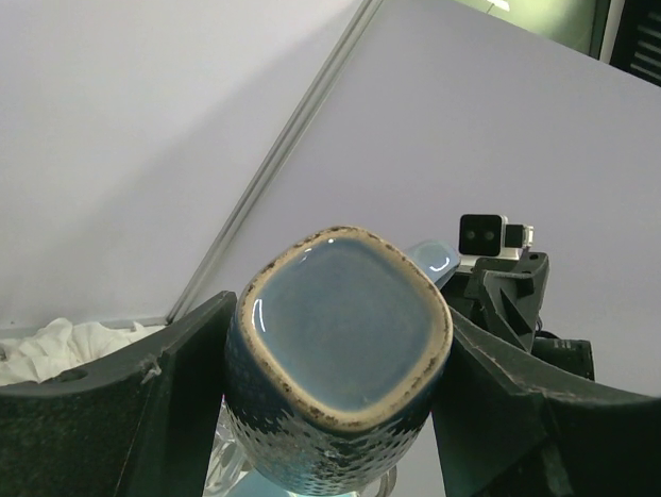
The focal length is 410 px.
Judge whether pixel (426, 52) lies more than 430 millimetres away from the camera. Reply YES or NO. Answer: YES
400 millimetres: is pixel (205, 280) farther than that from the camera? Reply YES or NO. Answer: YES
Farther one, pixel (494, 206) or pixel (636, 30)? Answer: pixel (636, 30)
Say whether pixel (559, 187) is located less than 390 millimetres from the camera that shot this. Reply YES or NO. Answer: NO
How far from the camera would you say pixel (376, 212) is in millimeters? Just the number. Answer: 829
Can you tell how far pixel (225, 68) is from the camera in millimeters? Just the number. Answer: 738
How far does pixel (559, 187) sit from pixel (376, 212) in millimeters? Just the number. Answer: 326
